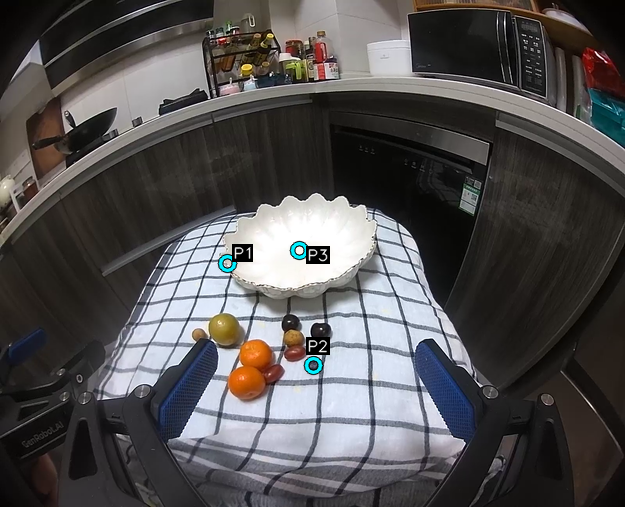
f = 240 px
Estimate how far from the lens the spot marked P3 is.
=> 484 mm
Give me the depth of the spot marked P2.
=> 291 mm
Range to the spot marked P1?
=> 394 mm
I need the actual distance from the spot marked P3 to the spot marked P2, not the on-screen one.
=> 254 mm
